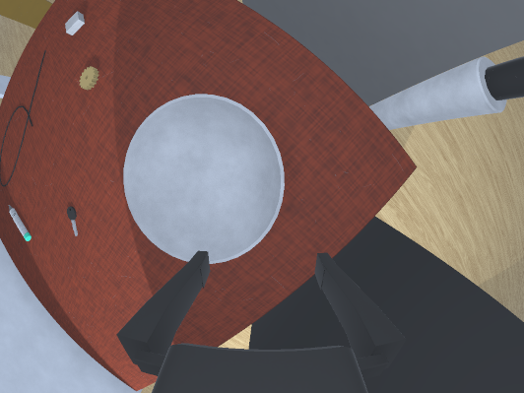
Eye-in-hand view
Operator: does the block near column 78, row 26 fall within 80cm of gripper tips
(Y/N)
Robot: Y
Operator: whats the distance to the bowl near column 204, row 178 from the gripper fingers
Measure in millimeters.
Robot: 126
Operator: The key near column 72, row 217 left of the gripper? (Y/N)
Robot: Y
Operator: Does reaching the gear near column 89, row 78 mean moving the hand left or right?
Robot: left
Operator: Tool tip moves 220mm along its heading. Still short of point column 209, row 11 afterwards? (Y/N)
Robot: N
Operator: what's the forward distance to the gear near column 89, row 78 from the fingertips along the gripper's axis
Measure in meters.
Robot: 0.113
